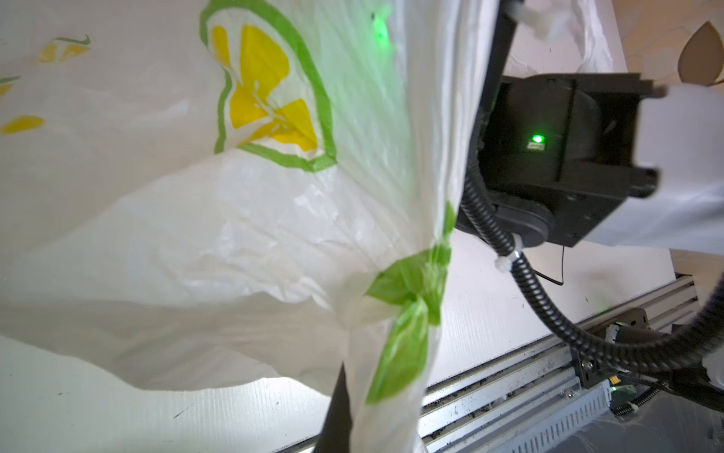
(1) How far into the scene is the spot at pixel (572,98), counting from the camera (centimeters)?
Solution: 11.7 centimeters
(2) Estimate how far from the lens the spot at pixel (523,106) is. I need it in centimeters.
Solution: 12.5 centimeters
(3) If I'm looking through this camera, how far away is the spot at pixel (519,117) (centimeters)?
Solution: 12.4 centimeters
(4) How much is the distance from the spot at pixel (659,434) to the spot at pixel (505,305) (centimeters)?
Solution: 38.3 centimeters
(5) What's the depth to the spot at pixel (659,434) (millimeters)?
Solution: 425 millimeters
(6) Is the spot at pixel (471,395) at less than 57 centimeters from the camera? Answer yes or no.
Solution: Yes
